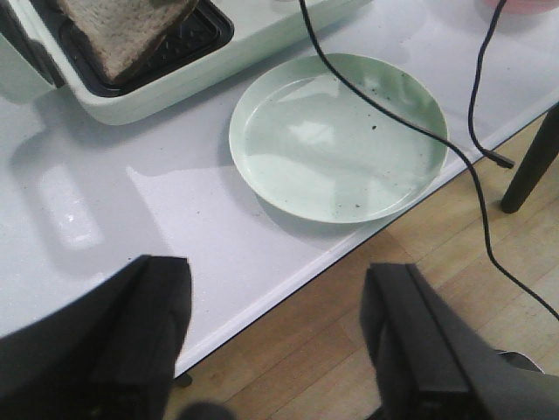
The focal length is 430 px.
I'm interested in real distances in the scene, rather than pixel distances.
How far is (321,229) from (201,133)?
0.147 metres

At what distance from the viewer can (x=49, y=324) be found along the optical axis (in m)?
0.079

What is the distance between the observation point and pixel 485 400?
0.068m

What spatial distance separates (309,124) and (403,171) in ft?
0.304

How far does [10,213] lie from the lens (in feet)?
1.178

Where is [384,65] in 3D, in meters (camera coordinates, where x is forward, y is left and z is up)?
(0.401, -0.097, 0.117)

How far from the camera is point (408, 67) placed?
43.0cm

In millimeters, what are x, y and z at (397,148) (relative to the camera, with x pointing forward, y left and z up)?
(369, -101, 36)

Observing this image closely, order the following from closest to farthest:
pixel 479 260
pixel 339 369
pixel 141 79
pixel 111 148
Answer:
pixel 141 79 → pixel 111 148 → pixel 339 369 → pixel 479 260

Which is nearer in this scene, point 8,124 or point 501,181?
point 8,124

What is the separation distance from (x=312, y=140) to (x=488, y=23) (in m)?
0.249

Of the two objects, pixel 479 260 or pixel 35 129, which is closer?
pixel 35 129

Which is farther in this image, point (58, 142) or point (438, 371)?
point (58, 142)

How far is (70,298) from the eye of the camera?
12.56 inches

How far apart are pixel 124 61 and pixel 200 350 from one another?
0.221 meters

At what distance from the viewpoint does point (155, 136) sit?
1.298 ft

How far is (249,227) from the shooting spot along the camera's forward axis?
34.2 cm

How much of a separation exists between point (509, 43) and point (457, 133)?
5.47 inches

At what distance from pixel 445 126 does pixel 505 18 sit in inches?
7.63

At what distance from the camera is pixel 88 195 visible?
36.5 cm

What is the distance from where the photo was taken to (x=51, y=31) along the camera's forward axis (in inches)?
15.29

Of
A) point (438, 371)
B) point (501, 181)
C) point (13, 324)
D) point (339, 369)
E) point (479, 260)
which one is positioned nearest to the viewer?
point (438, 371)

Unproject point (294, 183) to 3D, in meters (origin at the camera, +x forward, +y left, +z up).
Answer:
(0.355, -0.012, 0.006)
